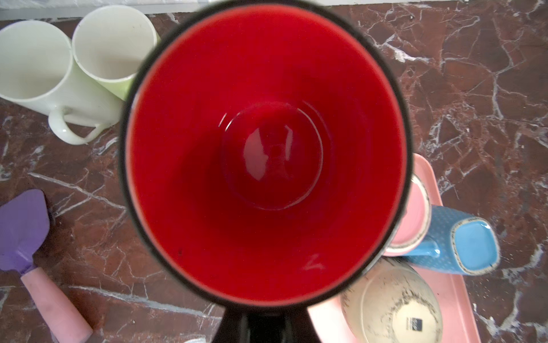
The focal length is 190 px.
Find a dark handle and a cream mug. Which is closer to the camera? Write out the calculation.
Dark handle: pixel (288, 326), depth ≈ 6.0 cm
Cream mug: pixel (115, 37), depth ≈ 22.1 cm
Comparison: 6.0 < 22.1
Closer: dark handle
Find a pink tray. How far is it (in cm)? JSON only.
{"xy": [448, 286], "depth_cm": 28.7}
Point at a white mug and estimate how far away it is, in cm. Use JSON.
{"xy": [44, 82], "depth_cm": 23.4}
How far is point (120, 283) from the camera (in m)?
0.258
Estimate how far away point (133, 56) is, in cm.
24.6
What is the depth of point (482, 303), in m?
0.290
